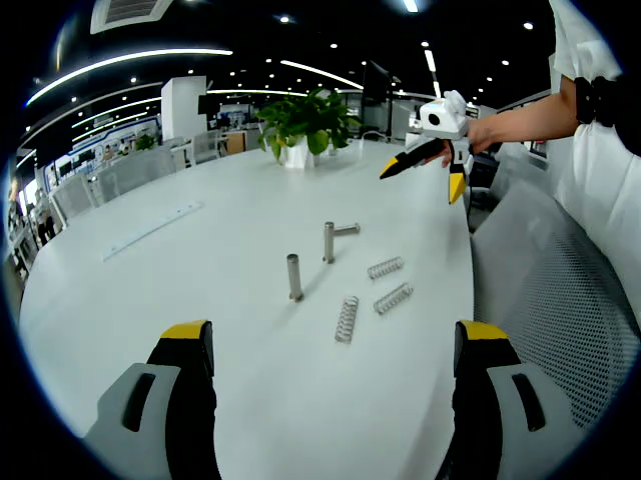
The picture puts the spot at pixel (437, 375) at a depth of 15 cm.
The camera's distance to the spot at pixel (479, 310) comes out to 23 cm.
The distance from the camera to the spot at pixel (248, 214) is 41 cm.
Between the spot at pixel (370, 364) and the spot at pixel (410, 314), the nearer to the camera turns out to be the spot at pixel (370, 364).
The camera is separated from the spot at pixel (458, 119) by 26 cm.
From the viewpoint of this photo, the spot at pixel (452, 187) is 27 cm away.
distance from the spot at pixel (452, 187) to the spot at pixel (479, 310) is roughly 18 cm
